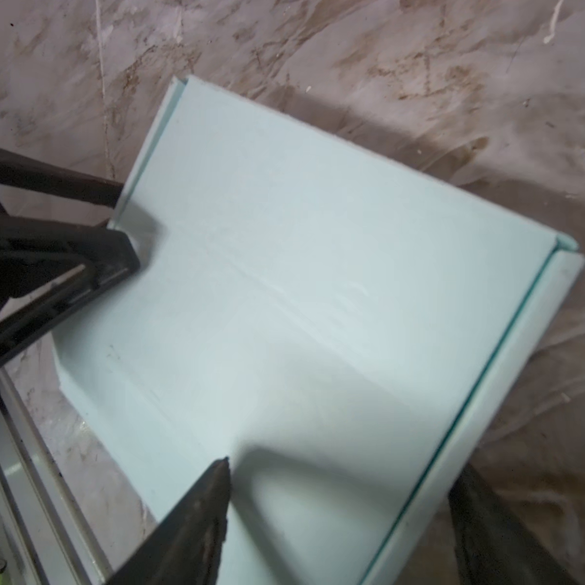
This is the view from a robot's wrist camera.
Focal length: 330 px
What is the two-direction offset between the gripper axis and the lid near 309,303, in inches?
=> 0.3 inches to the left and 1.6 inches up.
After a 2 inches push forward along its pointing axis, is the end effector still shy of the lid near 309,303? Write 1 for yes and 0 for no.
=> 0
